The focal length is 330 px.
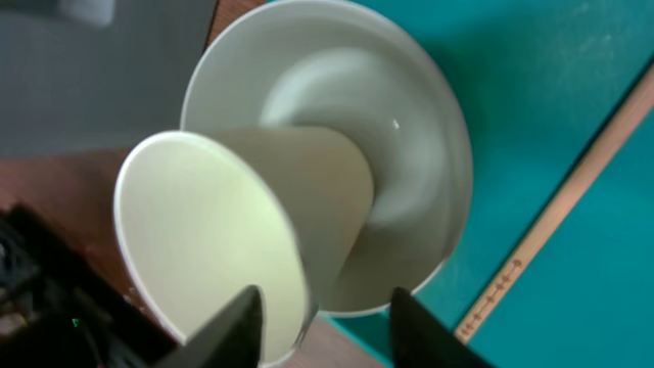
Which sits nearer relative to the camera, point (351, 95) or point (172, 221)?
point (172, 221)

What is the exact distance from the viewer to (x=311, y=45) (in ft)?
0.47

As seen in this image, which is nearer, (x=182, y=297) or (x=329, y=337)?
(x=182, y=297)

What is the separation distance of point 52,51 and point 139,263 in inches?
3.63

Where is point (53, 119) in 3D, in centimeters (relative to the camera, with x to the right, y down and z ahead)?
(-11.9, -2.8, 14.5)

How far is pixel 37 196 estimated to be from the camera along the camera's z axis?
310mm

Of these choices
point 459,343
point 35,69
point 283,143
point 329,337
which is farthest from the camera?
point 329,337

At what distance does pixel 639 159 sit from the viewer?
120mm

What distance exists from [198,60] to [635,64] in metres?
0.20

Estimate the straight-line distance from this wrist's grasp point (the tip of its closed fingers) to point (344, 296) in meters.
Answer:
0.05

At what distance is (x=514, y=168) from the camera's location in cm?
13.8

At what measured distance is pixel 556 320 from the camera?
5.77 inches

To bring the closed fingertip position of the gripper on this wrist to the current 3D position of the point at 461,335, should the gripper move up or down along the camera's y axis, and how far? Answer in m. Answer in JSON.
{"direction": "down", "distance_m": 0.041}

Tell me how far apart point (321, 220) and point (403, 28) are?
95mm

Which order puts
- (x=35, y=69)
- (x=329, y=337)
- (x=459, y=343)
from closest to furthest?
1. (x=459, y=343)
2. (x=35, y=69)
3. (x=329, y=337)

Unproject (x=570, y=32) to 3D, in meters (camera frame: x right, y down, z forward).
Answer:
(0.089, -0.055, 0.119)

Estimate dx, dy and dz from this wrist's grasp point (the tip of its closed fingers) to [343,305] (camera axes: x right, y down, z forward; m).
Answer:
(0.008, 0.016, 0.042)

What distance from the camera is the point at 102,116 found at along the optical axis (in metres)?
0.16

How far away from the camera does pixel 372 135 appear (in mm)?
156

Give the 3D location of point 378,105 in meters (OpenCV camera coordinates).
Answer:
(0.025, -0.035, 0.151)

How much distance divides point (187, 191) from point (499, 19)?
132mm

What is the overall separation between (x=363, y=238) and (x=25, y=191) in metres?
0.34

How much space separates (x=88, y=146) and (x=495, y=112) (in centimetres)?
19.4

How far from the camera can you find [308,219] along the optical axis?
0.09 m

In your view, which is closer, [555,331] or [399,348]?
[399,348]

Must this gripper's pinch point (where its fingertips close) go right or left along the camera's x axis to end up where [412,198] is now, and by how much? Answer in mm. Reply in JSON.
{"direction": "right", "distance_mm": 41}

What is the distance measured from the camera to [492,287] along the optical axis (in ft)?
0.50
